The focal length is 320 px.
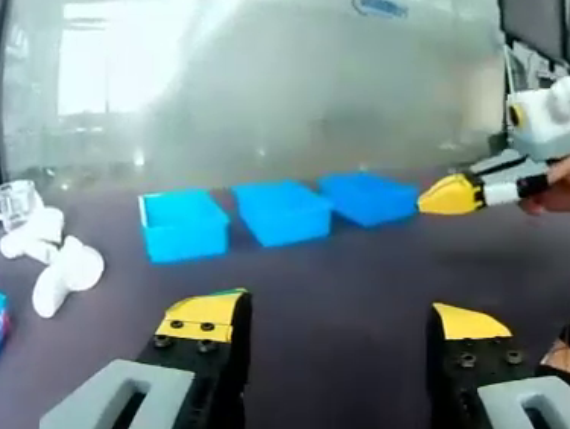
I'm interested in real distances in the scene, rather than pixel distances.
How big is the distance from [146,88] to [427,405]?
0.73 m

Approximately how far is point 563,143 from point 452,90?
3.245ft

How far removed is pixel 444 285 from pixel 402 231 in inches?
6.71

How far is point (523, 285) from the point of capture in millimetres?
304

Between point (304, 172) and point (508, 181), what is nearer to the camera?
point (508, 181)

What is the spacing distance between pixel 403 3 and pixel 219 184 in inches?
31.62

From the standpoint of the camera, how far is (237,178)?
2.611 feet

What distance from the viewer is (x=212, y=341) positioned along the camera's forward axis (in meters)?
0.09

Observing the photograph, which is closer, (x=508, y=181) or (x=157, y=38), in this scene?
(x=508, y=181)

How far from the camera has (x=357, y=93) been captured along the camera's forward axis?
2.829 feet

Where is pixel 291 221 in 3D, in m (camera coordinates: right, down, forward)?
(0.008, 0.010, 0.460)

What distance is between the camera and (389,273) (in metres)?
0.38

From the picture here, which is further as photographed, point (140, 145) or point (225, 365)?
point (140, 145)

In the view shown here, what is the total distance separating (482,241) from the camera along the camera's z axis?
1.427 feet

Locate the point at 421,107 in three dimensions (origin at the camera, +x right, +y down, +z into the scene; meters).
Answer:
(0.465, -0.362, 0.987)

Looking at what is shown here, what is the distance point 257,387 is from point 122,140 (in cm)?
61.4

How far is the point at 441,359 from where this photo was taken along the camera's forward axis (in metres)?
0.07

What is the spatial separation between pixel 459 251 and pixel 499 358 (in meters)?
0.40

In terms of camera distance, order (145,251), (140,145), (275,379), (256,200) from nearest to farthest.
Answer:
1. (275,379)
2. (145,251)
3. (256,200)
4. (140,145)

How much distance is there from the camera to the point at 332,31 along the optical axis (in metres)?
0.77

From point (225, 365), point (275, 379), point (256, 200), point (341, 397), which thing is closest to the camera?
point (225, 365)

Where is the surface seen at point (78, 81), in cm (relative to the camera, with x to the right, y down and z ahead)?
(-46.9, -25.8, 55.7)

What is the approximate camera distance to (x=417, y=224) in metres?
0.52
